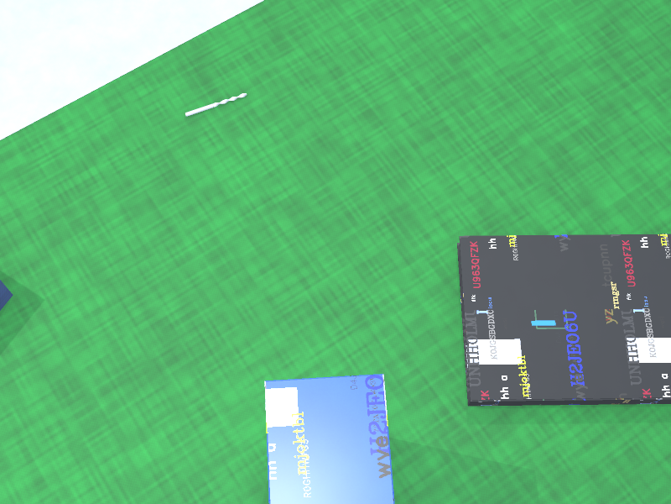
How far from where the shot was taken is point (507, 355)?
71.7cm

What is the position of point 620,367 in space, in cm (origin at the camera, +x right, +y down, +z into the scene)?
(20.7, 8.4, 71.4)

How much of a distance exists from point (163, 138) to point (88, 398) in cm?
22.1

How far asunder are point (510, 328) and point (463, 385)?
0.06 meters

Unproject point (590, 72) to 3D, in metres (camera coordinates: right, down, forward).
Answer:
(0.215, -0.151, 0.829)

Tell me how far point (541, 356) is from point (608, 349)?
0.164 feet

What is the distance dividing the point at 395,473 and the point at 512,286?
6.50 inches

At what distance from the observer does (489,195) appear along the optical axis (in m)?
0.78

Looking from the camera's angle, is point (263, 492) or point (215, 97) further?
point (215, 97)

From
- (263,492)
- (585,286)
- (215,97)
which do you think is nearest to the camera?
(263,492)

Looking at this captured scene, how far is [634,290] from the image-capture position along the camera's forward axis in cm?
73.8

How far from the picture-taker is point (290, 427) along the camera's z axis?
551mm

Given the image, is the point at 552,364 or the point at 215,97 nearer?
the point at 552,364

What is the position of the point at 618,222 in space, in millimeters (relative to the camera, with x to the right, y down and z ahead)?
(224, -24, 775)

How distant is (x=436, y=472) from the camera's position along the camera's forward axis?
69.8cm

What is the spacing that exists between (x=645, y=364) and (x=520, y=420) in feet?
0.33

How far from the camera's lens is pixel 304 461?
1.782ft

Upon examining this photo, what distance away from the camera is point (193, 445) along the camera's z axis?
27.71 inches

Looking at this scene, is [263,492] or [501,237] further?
[501,237]

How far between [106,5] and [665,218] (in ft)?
4.75

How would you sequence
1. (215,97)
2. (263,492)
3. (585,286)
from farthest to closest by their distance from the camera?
(215,97) → (585,286) → (263,492)

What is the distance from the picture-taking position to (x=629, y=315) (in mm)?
730

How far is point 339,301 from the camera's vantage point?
74.7 cm
